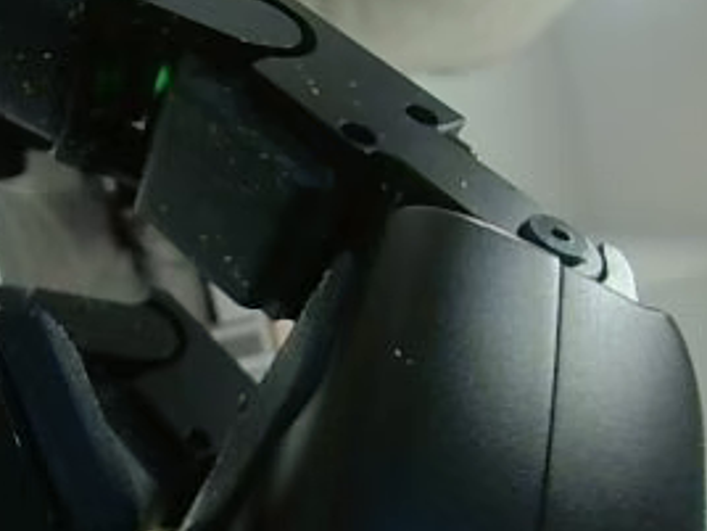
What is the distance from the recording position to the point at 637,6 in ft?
9.143

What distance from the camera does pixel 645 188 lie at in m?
2.849

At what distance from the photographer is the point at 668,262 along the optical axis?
111.38 inches

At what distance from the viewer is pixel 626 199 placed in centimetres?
287.6

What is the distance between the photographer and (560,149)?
2.977 meters
